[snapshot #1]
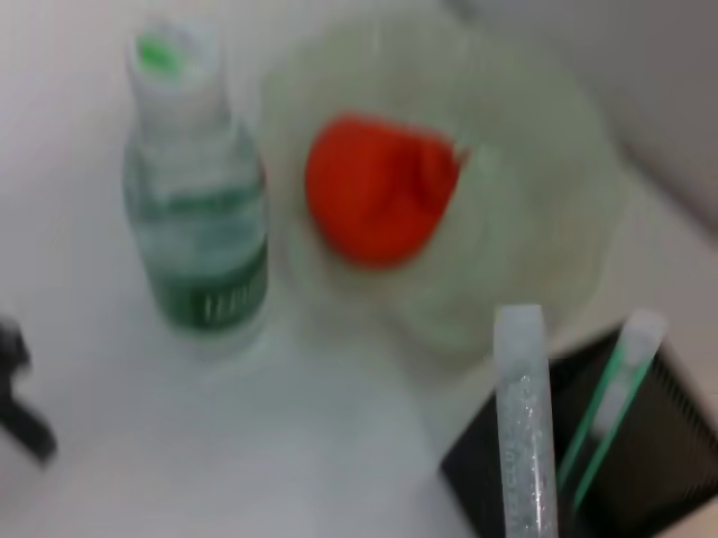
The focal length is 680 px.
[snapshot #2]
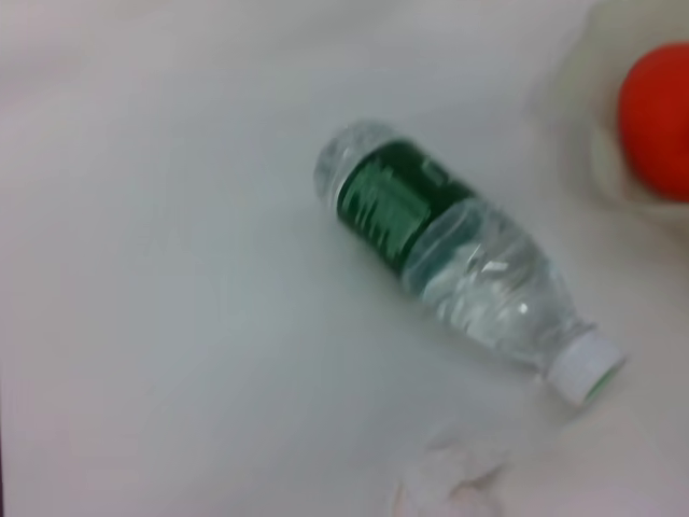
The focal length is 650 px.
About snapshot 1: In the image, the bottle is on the left.
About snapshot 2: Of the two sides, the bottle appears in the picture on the right.
